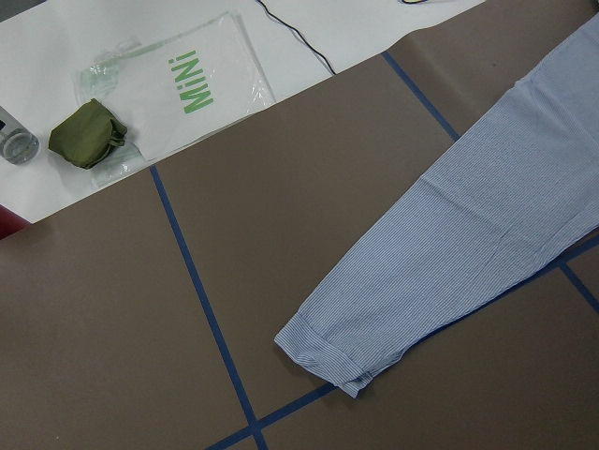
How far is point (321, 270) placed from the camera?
1.801ft

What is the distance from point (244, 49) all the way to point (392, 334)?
2.114ft

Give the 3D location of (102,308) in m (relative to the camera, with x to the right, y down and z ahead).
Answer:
(-0.258, 0.106, 0.569)

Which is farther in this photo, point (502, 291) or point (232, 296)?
point (232, 296)

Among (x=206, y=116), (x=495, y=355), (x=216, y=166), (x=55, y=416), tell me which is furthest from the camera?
(x=206, y=116)

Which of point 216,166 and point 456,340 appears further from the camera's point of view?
point 216,166

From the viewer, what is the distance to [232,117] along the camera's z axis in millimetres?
803

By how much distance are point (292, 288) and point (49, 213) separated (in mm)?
499

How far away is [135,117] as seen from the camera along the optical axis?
0.838 meters

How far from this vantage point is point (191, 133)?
802mm

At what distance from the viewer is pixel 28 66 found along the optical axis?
3.117 feet

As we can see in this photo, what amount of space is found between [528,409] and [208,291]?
0.387 m

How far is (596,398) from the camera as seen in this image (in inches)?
17.61

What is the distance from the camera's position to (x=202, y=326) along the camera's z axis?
0.540 m

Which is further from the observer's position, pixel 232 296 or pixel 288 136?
pixel 288 136

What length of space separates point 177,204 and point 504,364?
461 mm

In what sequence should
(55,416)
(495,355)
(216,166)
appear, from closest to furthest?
(495,355) < (55,416) < (216,166)

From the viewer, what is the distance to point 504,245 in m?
0.528

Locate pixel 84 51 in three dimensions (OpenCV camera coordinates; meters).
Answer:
(-0.467, -0.383, 0.942)

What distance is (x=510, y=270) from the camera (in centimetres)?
51.5

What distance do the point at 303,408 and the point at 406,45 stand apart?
54.7 centimetres

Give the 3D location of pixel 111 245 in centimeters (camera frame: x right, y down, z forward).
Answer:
(-26.3, 2.5, 60.8)

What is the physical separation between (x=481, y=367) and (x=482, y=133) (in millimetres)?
310
